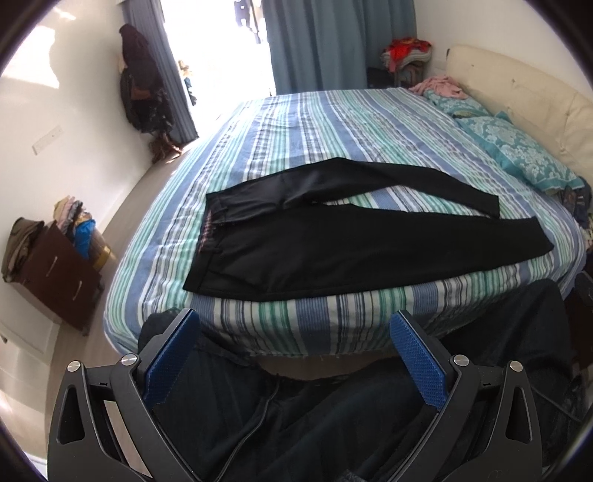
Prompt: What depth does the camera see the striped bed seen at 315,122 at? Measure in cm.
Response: 98.0 centimetres

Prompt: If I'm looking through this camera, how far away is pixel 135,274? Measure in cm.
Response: 47.4 centimetres

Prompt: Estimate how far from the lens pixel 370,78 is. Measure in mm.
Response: 1889 millimetres

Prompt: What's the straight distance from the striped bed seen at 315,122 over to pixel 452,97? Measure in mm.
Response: 1016 millimetres

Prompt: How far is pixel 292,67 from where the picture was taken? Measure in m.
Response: 1.921 metres

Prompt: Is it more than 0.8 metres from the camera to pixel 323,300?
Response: No

